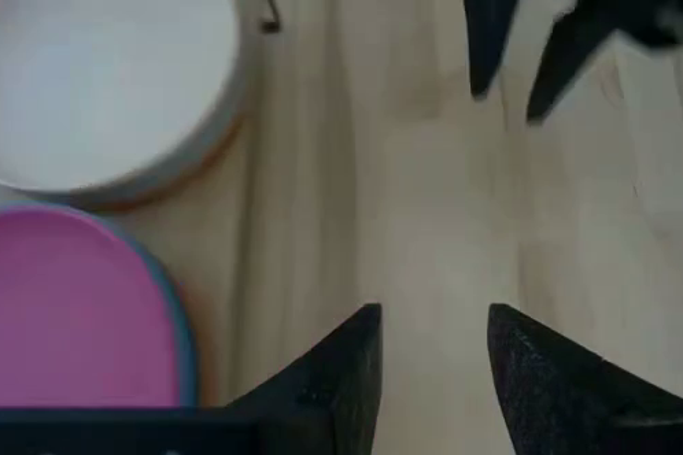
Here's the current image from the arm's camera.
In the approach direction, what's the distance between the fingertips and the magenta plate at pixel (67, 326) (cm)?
9.3
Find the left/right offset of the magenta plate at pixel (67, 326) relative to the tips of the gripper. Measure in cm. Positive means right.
-17.5
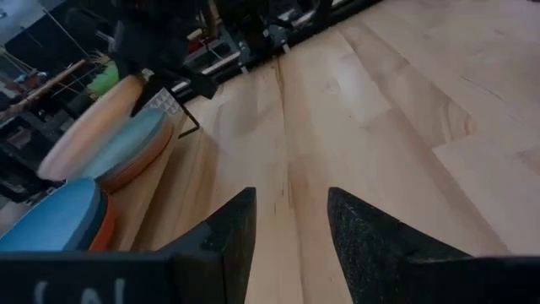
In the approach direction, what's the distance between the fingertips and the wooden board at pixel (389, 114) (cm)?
21.4
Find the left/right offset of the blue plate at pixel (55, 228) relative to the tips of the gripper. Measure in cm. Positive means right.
-23.6
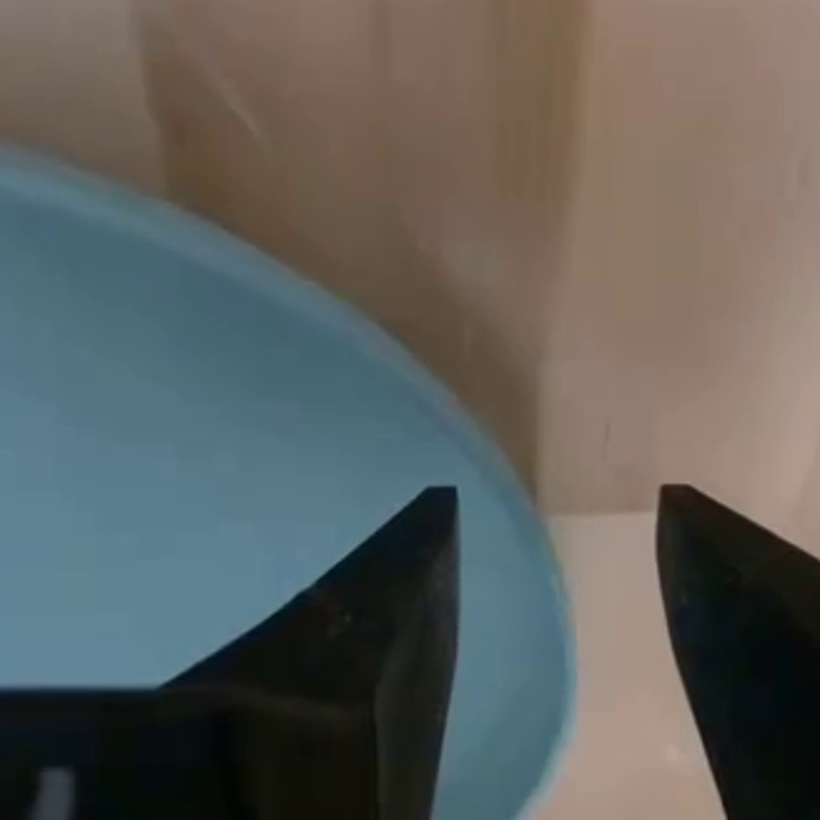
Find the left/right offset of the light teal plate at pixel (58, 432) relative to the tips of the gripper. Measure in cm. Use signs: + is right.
-6.7
